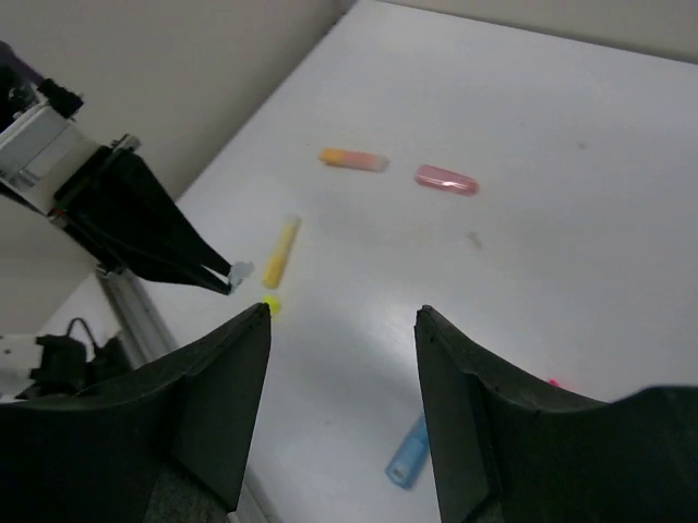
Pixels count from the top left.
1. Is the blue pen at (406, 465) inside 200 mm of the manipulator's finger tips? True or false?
False.
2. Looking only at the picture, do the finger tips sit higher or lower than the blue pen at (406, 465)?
Higher.
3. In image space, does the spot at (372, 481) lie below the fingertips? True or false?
True.
